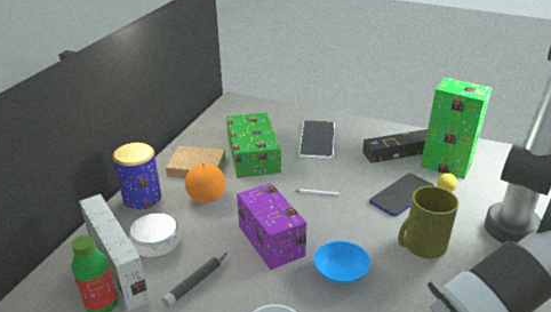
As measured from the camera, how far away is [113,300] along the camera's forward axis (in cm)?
80.1

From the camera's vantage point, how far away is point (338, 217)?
0.98 metres

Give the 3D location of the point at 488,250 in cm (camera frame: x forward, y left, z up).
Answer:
(90.3, -38.1, -17.0)

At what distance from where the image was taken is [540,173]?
0.83 metres

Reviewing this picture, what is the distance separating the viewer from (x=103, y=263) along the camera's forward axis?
29.97 inches

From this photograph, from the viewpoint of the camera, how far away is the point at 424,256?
88.7cm

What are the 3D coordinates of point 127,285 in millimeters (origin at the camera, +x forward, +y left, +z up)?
(777, 220, -193)

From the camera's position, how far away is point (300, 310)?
797 mm

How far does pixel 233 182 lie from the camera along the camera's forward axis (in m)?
1.08

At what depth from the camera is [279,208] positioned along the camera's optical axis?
34.85 inches

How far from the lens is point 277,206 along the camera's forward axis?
35.05 inches

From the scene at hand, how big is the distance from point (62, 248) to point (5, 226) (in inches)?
4.56

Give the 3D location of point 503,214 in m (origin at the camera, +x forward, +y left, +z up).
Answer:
(0.917, -0.413, -0.106)

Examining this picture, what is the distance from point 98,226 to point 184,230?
0.18m
